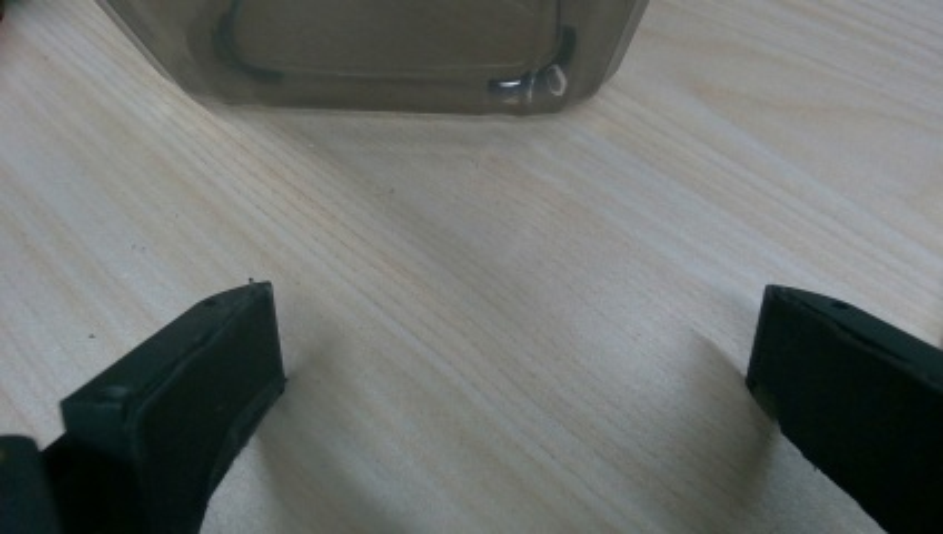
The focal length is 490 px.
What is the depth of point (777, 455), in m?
0.092
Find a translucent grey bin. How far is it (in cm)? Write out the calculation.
Position in the image: (450, 56)
Endpoints: (152, 57), (621, 57)
Size in pixels = 621 − 152 = 469 px
Actual size ≈ 13.6 cm
Depth = focal length × actual size ÷ size in pixels = 490 × 13.6 ÷ 469 = 14.2 cm
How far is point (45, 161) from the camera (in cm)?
12.4
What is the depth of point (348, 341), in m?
0.103
